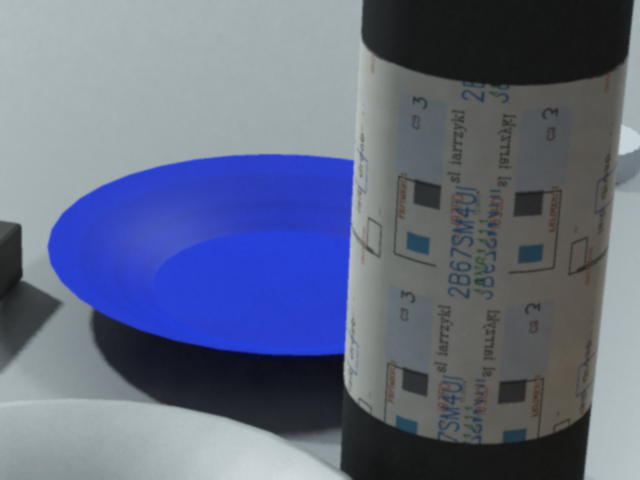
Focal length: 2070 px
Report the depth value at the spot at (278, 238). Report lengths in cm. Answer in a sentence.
In camera coordinates, the spot at (278, 238) has a depth of 81.2 cm.
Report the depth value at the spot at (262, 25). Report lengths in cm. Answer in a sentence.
In camera coordinates, the spot at (262, 25) has a depth of 106.0 cm.
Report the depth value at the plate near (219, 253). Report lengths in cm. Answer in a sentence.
In camera coordinates, the plate near (219, 253) has a depth of 79.7 cm.
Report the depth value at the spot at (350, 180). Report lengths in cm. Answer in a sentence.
In camera coordinates, the spot at (350, 180) has a depth of 83.4 cm.
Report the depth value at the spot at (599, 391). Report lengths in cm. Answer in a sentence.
In camera coordinates, the spot at (599, 391) has a depth of 71.5 cm.
